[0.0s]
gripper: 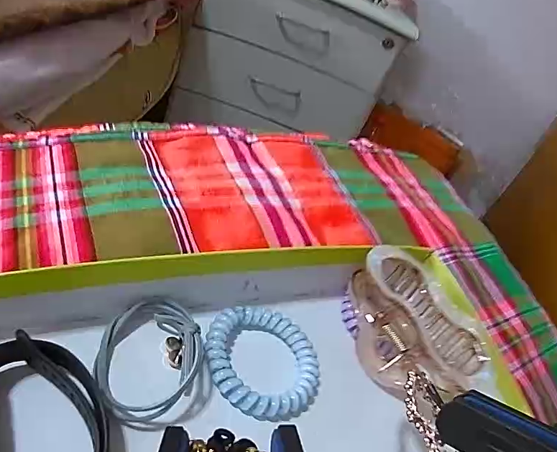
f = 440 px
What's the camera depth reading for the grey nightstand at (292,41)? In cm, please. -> About 78.8 cm.
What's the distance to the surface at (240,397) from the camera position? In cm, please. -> About 16.7 cm.
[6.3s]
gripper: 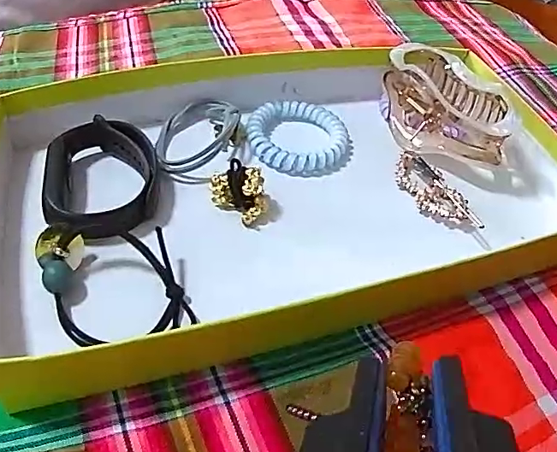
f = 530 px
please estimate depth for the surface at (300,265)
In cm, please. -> 21.5 cm.
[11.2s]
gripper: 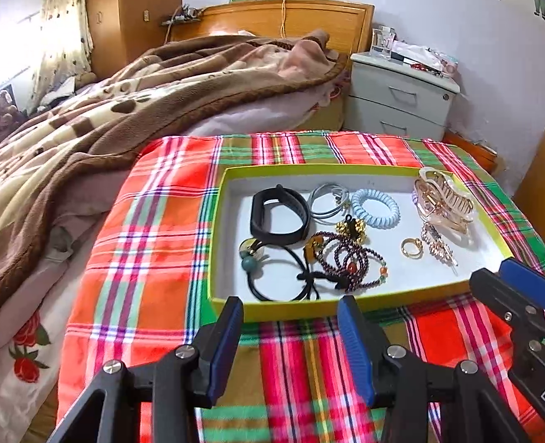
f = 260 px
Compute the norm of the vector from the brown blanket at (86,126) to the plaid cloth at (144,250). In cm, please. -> About 62.6 cm apart.
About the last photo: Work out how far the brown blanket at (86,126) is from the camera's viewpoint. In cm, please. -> Close to 55.7 cm.
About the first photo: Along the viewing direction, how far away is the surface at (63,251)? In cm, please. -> Roughly 18.9 cm.
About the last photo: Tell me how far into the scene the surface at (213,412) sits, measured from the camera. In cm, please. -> The surface at (213,412) sits about 12.3 cm away.
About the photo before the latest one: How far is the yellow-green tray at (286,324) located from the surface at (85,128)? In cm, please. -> The distance is about 14.1 cm.
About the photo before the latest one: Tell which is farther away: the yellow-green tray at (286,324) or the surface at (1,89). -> The surface at (1,89) is further away.
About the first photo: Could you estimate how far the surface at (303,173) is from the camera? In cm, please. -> 31.6 cm, roughly.
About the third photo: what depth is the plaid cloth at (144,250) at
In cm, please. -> 21.4 cm from the camera.
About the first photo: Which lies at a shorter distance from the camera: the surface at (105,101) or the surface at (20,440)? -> That would be the surface at (20,440).
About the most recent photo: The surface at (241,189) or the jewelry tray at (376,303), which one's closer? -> The closer one is the jewelry tray at (376,303).
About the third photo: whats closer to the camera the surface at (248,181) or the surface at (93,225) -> The surface at (248,181) is closer to the camera.
